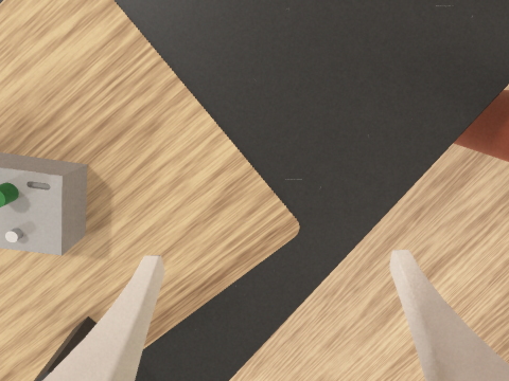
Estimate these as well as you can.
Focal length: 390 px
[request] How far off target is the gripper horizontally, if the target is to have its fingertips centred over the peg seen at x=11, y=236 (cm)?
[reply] 23
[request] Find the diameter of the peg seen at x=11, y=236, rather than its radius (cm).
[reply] 1
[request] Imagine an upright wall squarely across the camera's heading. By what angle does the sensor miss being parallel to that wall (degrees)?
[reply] 74
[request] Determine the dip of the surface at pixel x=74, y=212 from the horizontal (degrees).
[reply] 90
